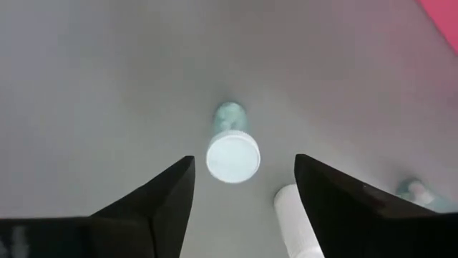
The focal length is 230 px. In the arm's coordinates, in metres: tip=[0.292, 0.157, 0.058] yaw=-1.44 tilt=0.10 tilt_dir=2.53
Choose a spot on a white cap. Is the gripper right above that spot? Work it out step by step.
White cap: at (232, 155)
Going straight down, the gripper lands at: (250, 166)
Offset right in the picture ≈ -0.008 m
Offset up in the picture ≈ 0.009 m
Picture right, in the arm's axes = (cos(yaw), sin(yaw)) = (cos(-1.44), sin(-1.44)) = (0.130, -0.991)
Picture up, in the arm's axes = (-sin(yaw), cos(yaw)) = (0.991, 0.130)
Move = offset right * picture right + offset up * picture up = -0.008 * (0.130, -0.991) + 0.009 * (0.991, 0.130) = (0.008, 0.009) m
Goal = tip + move = (0.292, 0.157) + (0.008, 0.009) = (0.300, 0.166) m
Length of the move = sqrt(0.008^2 + 0.009^2) = 0.012 m
Lined up (within 0.02 m)? 0.012 < 0.02, so yes
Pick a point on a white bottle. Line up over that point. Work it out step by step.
White bottle: at (293, 216)
Going straight down, the gripper lands at: (250, 166)
Offset right in the picture ≈ 0.035 m
Offset up in the picture ≈ -0.065 m
Picture right, in the arm's axes = (cos(yaw), sin(yaw)) = (cos(-1.44), sin(-1.44)) = (0.130, -0.991)
Picture up, in the arm's axes = (-sin(yaw), cos(yaw)) = (0.991, 0.130)
Move = offset right * picture right + offset up * picture up = 0.035 * (0.130, -0.991) + (-0.065) * (0.991, 0.130) = (-0.060, -0.043) m
Goal = tip + move = (0.292, 0.157) + (-0.060, -0.043) = (0.232, 0.114) m
Length of the move = sqrt((-0.060)^2 + (-0.043)^2) = 0.074 m
Lined up before the move (within 0.02 m)? 0.074 >= 0.02, so no
